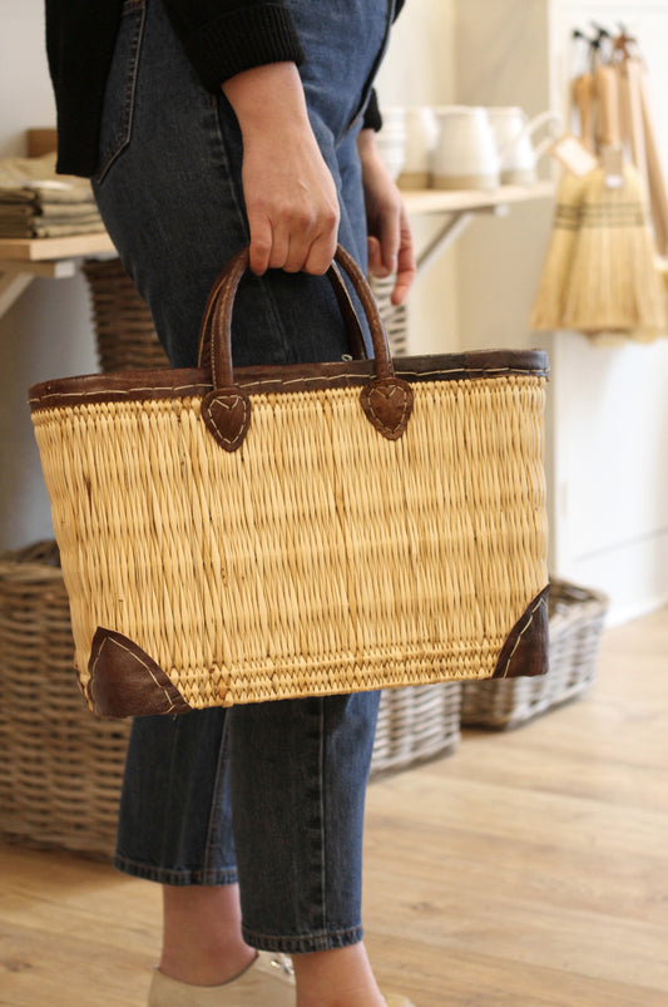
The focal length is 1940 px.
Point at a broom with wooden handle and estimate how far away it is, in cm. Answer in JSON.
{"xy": [614, 240], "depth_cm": 279.2}
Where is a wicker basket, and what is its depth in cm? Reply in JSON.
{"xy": [563, 665], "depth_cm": 254.1}
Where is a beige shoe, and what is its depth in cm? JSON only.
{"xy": [233, 992], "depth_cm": 170.4}
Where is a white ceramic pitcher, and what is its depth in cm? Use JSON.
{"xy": [464, 149], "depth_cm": 250.4}
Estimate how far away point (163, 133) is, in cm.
151.0
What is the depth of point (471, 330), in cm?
302.2
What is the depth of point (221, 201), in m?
1.508
